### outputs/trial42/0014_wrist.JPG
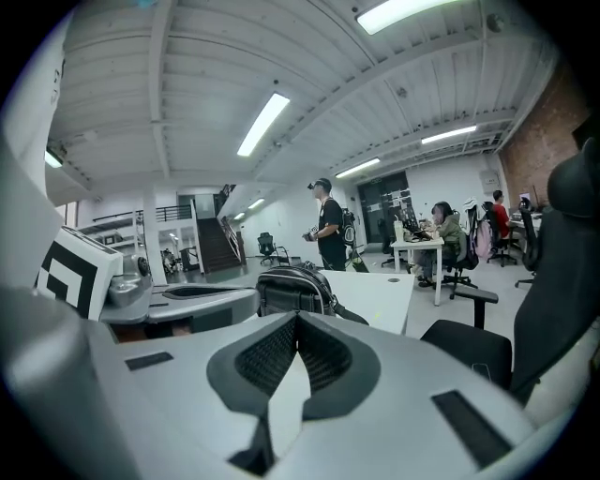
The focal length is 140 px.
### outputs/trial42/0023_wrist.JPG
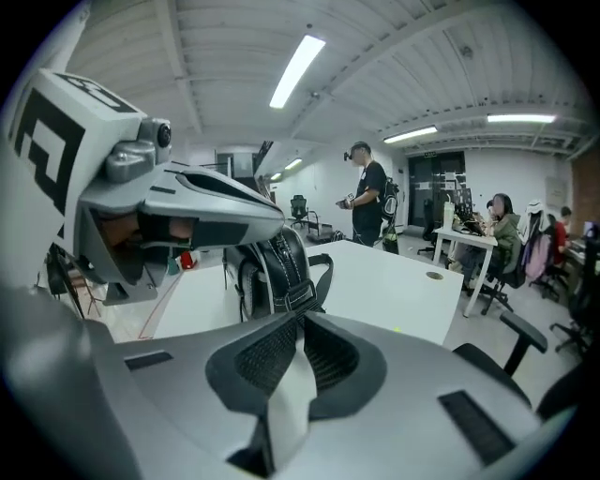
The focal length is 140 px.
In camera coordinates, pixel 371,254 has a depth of 0.55m.
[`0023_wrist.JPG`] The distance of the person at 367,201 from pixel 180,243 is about 1.38m.
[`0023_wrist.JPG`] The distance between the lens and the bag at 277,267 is 0.14m.
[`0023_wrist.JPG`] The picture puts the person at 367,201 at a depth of 1.19m.
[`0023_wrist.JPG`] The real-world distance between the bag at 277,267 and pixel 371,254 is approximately 0.53m.
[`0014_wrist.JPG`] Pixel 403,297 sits 0.43m from the camera.
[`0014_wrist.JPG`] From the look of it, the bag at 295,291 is 0.33m from the camera.
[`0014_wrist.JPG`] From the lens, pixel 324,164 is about 3.54m away.
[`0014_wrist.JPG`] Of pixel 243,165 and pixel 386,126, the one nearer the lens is pixel 386,126.
